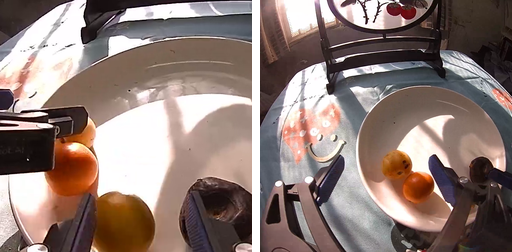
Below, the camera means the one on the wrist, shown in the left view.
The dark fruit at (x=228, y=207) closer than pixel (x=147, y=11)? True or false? true
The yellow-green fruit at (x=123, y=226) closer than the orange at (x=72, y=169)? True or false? true
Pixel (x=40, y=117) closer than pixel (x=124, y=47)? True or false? true
